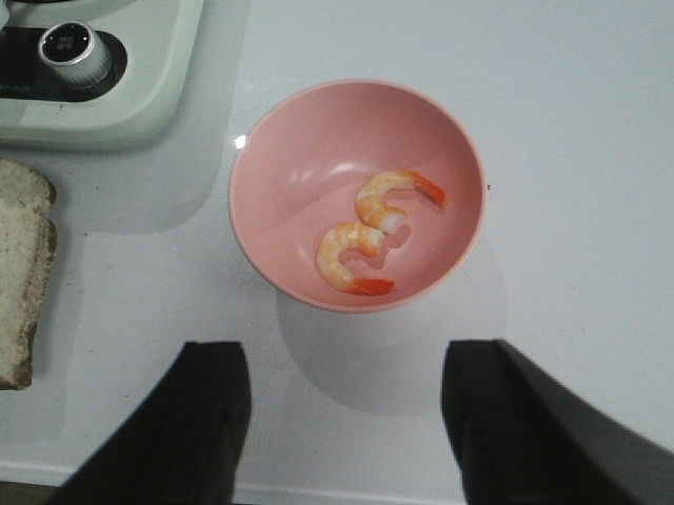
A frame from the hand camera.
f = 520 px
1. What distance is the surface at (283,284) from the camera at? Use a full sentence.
The range from the camera to the surface at (283,284) is 0.264 m.
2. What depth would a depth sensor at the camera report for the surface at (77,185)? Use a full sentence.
The camera's distance to the surface at (77,185) comes out to 0.353 m.
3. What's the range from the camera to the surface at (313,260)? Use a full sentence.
Measured from the camera, the surface at (313,260) is 0.313 m away.
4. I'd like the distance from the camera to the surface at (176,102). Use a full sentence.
From the lens, the surface at (176,102) is about 0.329 m away.
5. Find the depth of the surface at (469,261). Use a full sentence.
The depth of the surface at (469,261) is 0.321 m.
